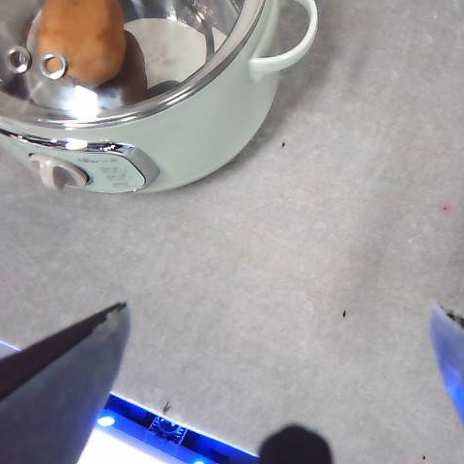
By how much, and which way, is the potato near (82,29) off to the side of the gripper (inches)?

left: 6.0 inches

Please estimate the fingertips' distance from the lid near (82,82). Measure in inches.

11.5 inches

In the end effector's frame, what displacement reaches the pot near (189,96) (inches)?

left: 2.4 inches; up: 2.0 inches; forward: 6.8 inches

Where is the potato near (82,29) vertically relative to where my hand is pointing, in the wrist camera image (inches)?

up: 3.7 inches

